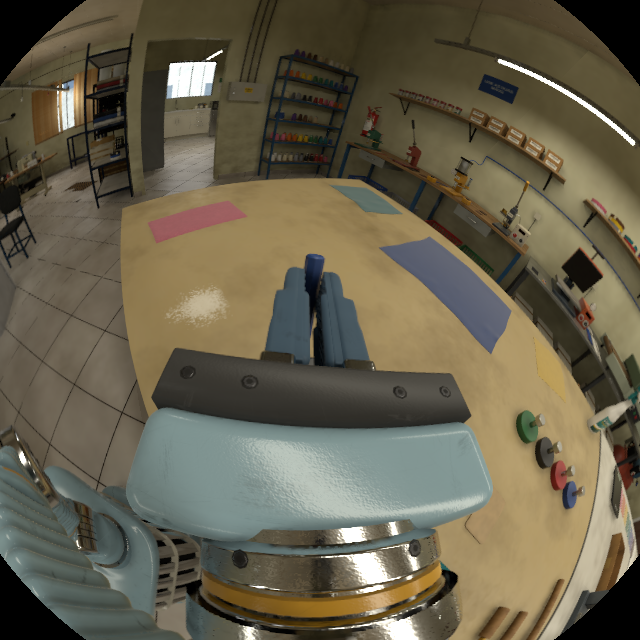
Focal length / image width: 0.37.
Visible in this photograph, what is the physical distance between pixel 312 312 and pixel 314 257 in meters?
0.04

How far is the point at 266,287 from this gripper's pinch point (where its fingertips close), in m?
0.31

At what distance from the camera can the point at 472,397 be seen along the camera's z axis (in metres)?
0.39

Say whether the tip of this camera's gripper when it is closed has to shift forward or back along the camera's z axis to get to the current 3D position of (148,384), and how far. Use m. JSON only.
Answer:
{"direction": "forward", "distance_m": 0.122}

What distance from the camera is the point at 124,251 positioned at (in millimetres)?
418

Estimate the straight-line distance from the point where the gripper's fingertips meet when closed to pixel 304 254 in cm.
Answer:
41.3

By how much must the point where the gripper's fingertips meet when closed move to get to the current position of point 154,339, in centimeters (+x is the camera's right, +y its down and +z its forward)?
(-26.0, 5.1, 16.7)

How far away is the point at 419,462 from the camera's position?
4.8 cm

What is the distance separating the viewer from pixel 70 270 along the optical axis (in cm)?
125.2

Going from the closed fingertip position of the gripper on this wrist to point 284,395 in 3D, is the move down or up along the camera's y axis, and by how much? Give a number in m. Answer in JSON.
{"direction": "down", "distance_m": 0.039}

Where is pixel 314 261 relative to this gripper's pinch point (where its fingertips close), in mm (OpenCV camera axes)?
(3, -15, -12)

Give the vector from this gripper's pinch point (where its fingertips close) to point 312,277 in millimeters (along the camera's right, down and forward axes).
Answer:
(2, -6, -8)

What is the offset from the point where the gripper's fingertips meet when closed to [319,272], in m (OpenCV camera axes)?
(0.006, -0.009, -0.007)

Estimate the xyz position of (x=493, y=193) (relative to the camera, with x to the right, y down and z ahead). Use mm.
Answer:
(1844, -1345, 1816)

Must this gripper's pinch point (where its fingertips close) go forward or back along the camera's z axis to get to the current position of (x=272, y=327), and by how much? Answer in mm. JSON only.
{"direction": "back", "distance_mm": 58}

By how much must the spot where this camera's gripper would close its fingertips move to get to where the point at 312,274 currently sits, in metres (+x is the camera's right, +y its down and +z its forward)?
(0.002, -0.008, -0.008)

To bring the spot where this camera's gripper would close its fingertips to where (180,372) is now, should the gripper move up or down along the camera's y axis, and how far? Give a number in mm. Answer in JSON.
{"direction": "down", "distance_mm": 34}

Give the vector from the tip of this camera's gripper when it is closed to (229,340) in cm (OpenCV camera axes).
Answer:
(-13.6, 5.2, 20.5)
